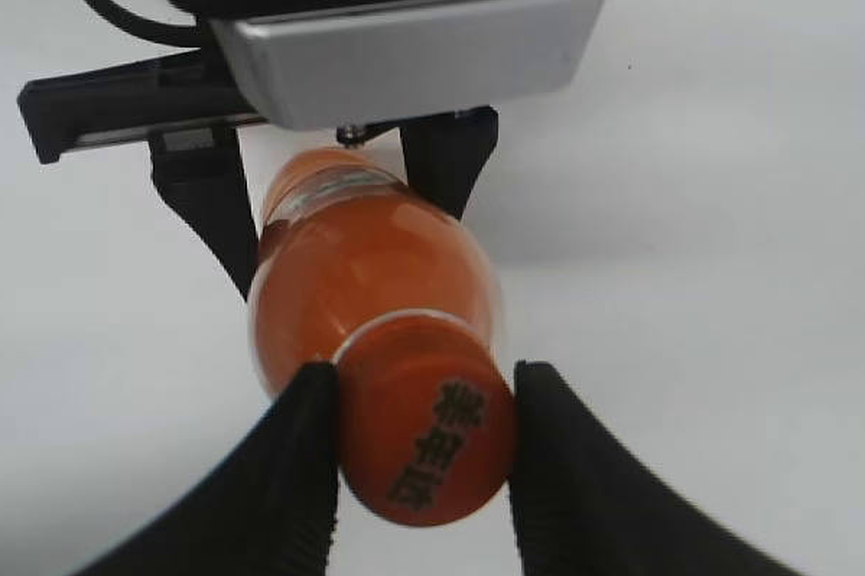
**Looking at the image, is the bottle at (373, 270) situated on the gripper's left or right?**
Left

**For the bottle at (373, 270), give the up-or-down offset from the gripper's boresight in the wrist image.**
Up: 0.6 in

**Are my fingertips within 2 in of the orange cap at (428, 436)? Yes or no?**
Yes

**how far ahead along the gripper direction is the bottle at (373, 270)**
1.1 in

